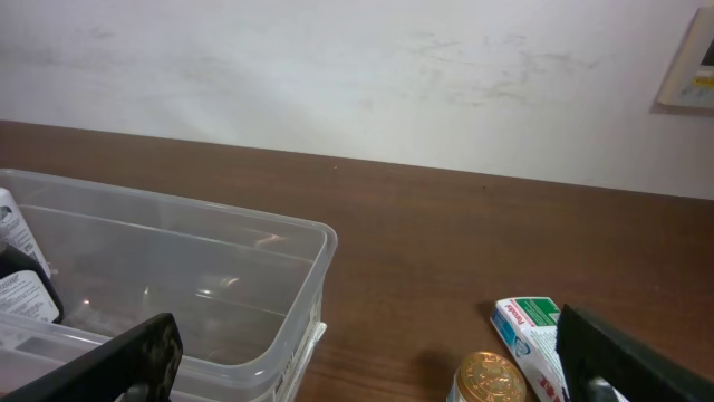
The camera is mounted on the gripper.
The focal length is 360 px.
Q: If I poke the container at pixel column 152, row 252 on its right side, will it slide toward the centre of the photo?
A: no
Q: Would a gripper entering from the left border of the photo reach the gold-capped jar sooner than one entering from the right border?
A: no
